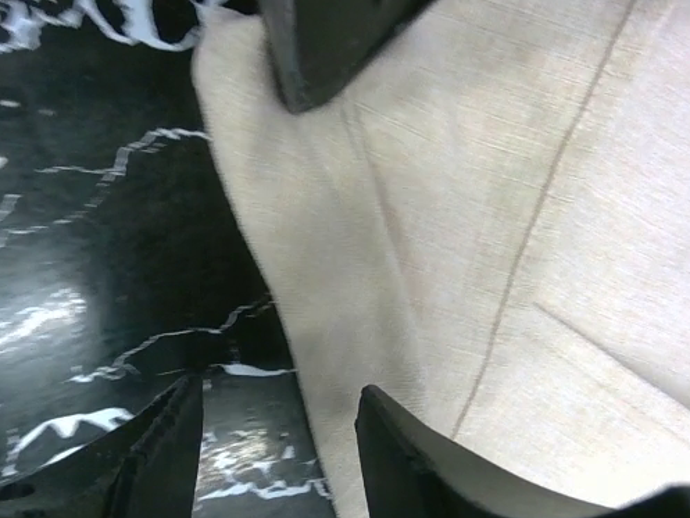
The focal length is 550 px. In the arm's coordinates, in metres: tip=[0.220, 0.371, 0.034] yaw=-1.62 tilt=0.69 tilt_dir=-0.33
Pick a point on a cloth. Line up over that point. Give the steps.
Cloth: pixel (483, 235)
Where the gripper would land: (258, 372)
Error right in the image ≈ 0.074 m
Error up in the image ≈ 0.042 m
Image right, in the arm's axes = (cos(yaw), sin(yaw)) = (cos(-1.62), sin(-1.62)) = (-0.049, -0.999)
Image up, in the arm's axes = (-sin(yaw), cos(yaw)) = (0.999, -0.049)
Move = error right × image right + error up × image up = 0.074 × (-0.049, -0.999) + 0.042 × (0.999, -0.049) = (0.038, -0.076) m
Target = tip + move = (0.220, 0.371) + (0.038, -0.076) = (0.258, 0.295) m
Distance to move = √(0.038² + (-0.076)²) = 0.085 m
Lined up before the move (within 0.02 m)? 0.085 ≥ 0.02, so no
